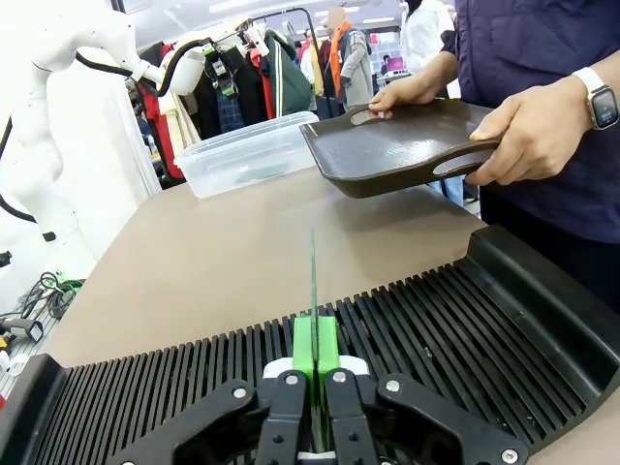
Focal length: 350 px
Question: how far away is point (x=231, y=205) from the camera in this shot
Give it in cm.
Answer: Maybe 65.4 cm.

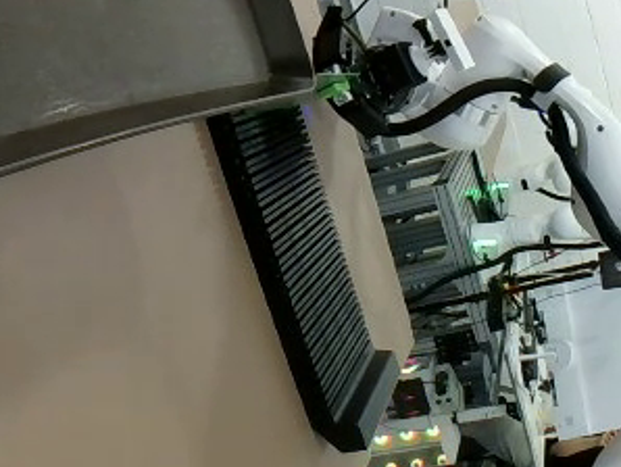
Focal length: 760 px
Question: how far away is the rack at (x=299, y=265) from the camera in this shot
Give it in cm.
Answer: Maybe 73.2 cm.

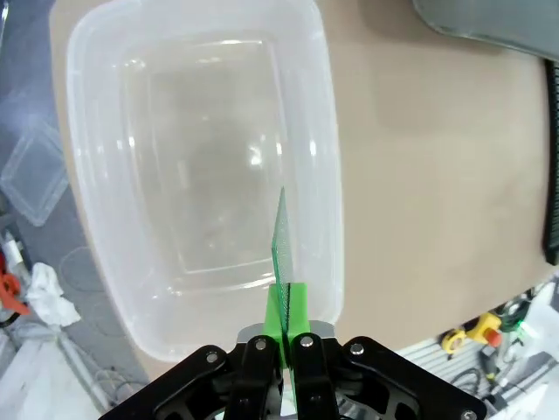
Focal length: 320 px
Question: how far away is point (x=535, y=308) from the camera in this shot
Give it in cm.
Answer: Maybe 67.7 cm.

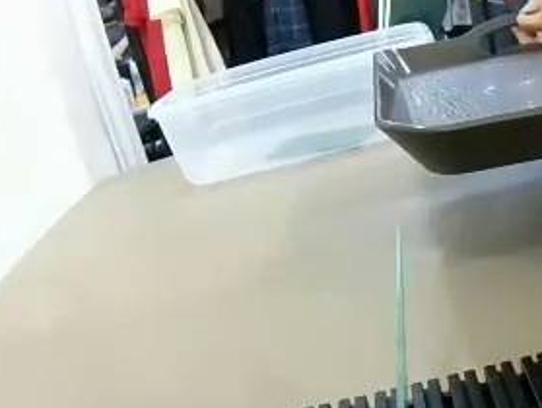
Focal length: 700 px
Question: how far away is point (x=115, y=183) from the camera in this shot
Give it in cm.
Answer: Maybe 98.8 cm.

